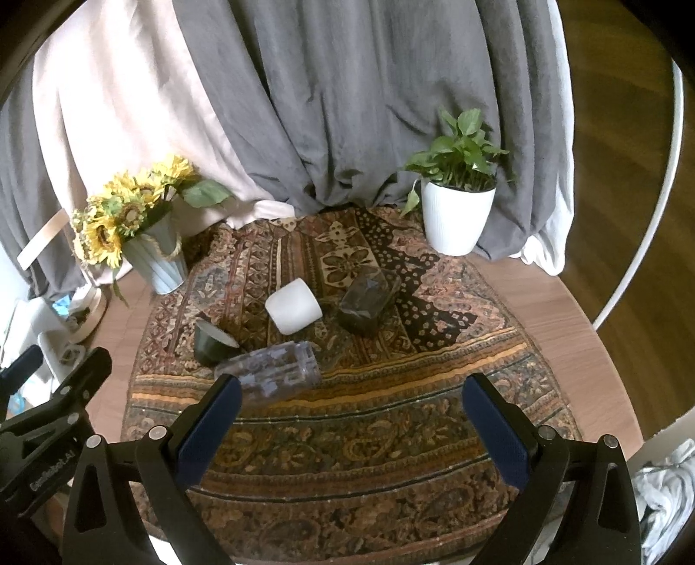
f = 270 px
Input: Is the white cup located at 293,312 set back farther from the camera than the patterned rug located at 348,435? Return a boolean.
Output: true
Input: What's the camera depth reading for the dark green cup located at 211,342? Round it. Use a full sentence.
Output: The photo places the dark green cup located at 211,342 at a depth of 33cm.
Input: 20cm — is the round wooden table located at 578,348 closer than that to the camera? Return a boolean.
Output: false
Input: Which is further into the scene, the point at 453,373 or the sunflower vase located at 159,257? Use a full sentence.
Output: Comparing the point at 453,373 with the sunflower vase located at 159,257, the object at greater depth is the sunflower vase located at 159,257.
